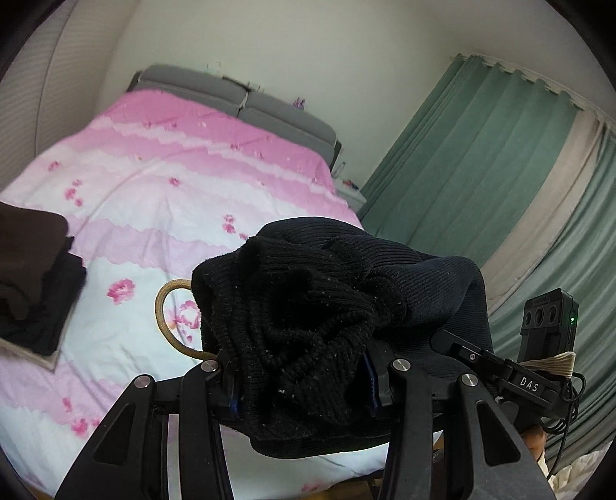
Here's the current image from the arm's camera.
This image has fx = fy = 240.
**Of point column 362, row 115 and point column 183, row 343, which lies nearer to the camera?**
Should be point column 183, row 343.

**Camera-to-point column 166, row 189 range (cm)?**
It's roughly 65.4 cm from the lens.

**Point column 162, row 396 is less than 15 cm from camera, true?**
yes

**depth check: point column 226, row 398 beyond point column 439, row 253?**
no

**distance camera point column 464, row 179
[cm]**
Somewhere near 144.7 cm.

**How far is point column 183, row 343 located from point column 464, row 179 (cm)?**
It comes to 197.2 cm.

